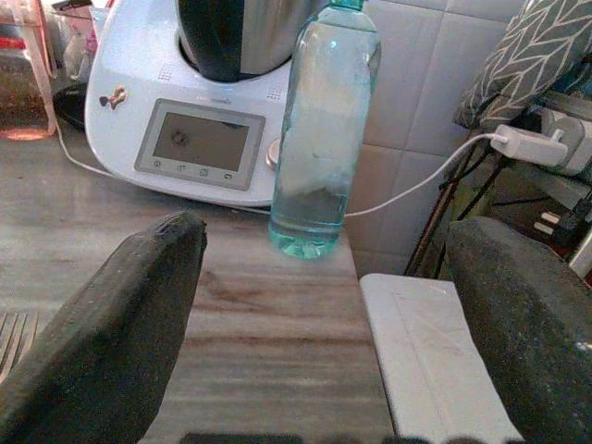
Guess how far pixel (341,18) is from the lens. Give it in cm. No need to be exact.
approximately 26 centimetres
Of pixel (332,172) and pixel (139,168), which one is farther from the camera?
pixel (139,168)
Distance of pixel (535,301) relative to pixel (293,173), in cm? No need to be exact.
approximately 25 centimetres
